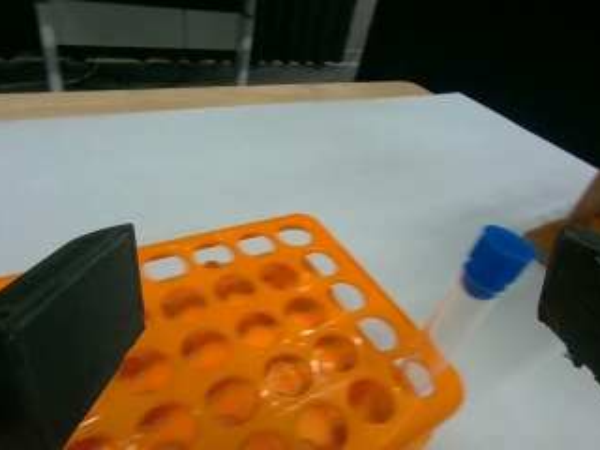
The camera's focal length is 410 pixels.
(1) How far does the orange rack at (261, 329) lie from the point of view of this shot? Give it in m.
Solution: Approx. 0.166 metres.
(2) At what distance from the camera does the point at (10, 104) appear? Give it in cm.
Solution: Approx. 38.3 centimetres.
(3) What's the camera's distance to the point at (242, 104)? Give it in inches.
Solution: Approx. 19.4 inches.
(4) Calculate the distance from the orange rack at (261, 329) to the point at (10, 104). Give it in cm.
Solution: Approx. 37.2 centimetres.
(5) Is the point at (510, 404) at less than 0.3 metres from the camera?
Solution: Yes.
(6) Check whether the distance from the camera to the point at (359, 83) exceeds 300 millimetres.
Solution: Yes.
